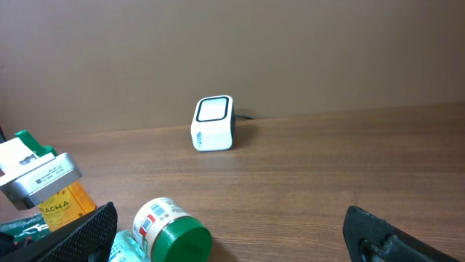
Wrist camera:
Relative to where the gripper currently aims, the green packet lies 32.1 centimeters left and 22.1 centimeters down.
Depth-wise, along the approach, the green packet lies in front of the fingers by 19.5 centimeters.
